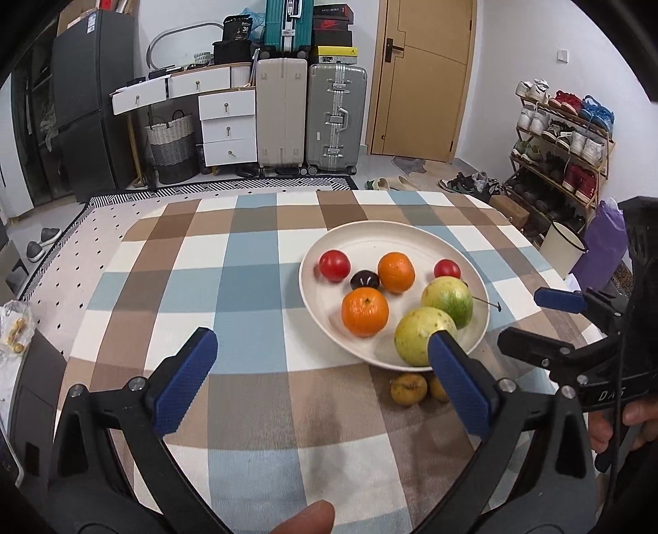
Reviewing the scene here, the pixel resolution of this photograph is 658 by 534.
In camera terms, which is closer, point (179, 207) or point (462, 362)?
point (462, 362)

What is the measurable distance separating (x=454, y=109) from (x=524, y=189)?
1.512 meters

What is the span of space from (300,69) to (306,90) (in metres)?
0.163

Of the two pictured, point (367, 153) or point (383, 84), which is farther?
point (367, 153)

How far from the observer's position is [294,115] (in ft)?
4.889

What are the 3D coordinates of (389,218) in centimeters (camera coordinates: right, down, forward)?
(11.7, -6.8, 42.6)

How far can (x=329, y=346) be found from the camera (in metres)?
0.244

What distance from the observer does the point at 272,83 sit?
4.292 feet

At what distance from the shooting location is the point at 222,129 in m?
1.489

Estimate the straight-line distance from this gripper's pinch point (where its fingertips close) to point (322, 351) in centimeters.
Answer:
12.2

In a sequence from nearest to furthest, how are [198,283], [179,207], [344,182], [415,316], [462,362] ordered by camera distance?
1. [462,362]
2. [415,316]
3. [198,283]
4. [179,207]
5. [344,182]

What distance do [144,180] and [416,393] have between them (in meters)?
2.406

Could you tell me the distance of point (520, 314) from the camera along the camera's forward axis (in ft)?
0.876

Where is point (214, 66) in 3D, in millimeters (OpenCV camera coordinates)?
(-695, -1239, 1179)

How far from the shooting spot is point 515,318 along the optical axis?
0.859 feet

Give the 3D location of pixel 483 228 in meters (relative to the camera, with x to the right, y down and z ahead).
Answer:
(0.327, -0.060, 0.436)

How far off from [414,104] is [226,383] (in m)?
2.932

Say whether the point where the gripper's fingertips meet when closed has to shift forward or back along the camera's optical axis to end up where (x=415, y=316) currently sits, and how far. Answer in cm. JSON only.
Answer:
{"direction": "forward", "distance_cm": 7.5}

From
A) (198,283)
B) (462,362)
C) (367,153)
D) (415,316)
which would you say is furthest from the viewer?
(367,153)

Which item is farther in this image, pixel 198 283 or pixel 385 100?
pixel 385 100

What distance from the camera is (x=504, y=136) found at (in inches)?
74.27

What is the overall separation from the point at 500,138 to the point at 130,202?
11.430 feet

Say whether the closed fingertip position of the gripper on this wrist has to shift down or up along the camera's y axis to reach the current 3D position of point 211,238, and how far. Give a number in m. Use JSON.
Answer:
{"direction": "up", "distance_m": 0.065}

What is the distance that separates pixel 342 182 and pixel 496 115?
6.637 ft

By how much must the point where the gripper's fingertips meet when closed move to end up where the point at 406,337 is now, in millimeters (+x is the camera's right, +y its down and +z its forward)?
(73, 33, 70)

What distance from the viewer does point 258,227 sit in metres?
0.391

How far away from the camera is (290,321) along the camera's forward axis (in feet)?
0.864
